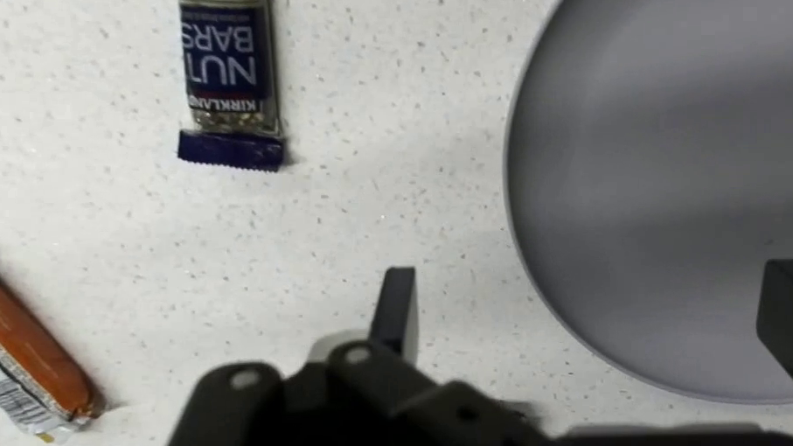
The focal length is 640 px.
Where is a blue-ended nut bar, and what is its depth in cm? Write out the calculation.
Pixel: (222, 52)
Endpoints: (181, 41), (272, 36)
Size in the image = √((272 − 181)² + (41 − 36)²) = 91 px
Physical size ≈ 3.7 cm
Depth = focal length × physical size ÷ size in the image = 640 × 3.7 ÷ 91 = 26.0 cm
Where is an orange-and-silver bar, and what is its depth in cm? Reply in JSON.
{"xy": [26, 345], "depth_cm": 34.7}
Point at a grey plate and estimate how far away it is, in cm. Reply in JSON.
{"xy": [692, 128], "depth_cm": 29.0}
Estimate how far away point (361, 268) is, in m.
0.33
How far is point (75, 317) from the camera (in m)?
0.35
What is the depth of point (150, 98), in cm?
29.8
